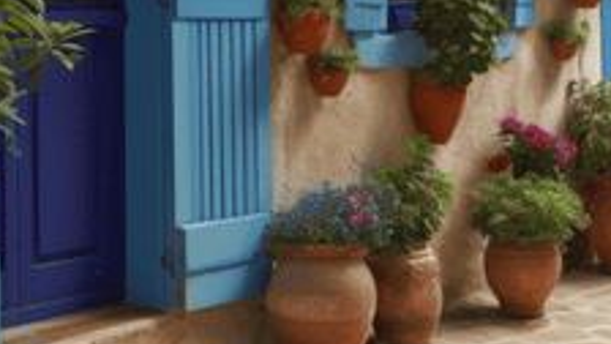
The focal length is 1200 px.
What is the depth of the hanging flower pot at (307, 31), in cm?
543.0
